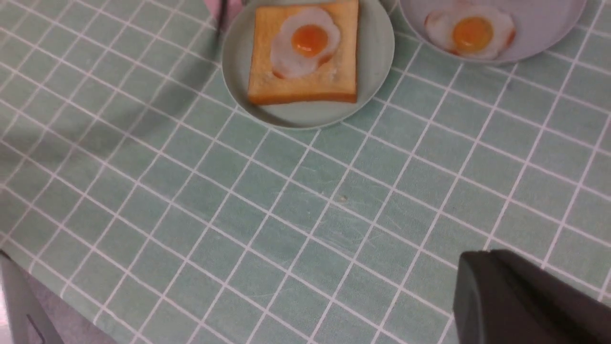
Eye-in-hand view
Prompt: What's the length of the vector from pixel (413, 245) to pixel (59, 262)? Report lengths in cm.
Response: 36.4 cm

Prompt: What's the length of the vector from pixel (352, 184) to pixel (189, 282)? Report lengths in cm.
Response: 18.7 cm

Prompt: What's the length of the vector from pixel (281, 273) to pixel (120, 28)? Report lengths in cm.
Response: 38.1 cm

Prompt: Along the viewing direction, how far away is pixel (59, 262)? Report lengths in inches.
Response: 18.0 in

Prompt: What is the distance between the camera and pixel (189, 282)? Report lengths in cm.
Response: 42.6 cm

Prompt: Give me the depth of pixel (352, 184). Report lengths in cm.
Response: 43.1 cm

